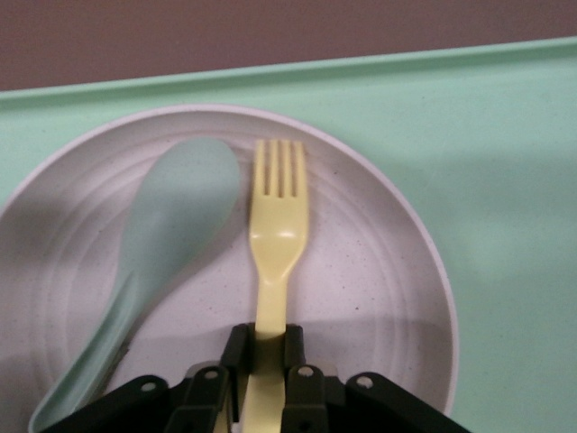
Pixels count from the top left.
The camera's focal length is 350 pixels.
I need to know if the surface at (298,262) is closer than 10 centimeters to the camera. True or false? false
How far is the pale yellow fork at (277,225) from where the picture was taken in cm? 14.8
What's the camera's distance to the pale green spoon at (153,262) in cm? 14.0
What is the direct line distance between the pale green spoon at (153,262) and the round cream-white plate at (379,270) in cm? 9.7
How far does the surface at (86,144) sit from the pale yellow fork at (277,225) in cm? 8.1
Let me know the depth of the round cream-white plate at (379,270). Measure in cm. 15.9
